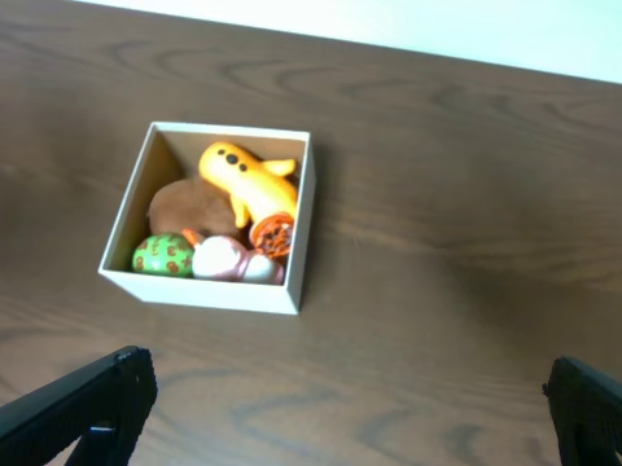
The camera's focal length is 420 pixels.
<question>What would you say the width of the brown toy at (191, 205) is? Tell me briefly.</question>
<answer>It measures about 0.084 m.</answer>
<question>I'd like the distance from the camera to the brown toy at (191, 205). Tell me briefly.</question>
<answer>The brown toy at (191, 205) sits about 0.456 m away.</answer>
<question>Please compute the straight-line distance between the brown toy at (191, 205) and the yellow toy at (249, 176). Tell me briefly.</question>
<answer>That's roughly 0.071 m.</answer>
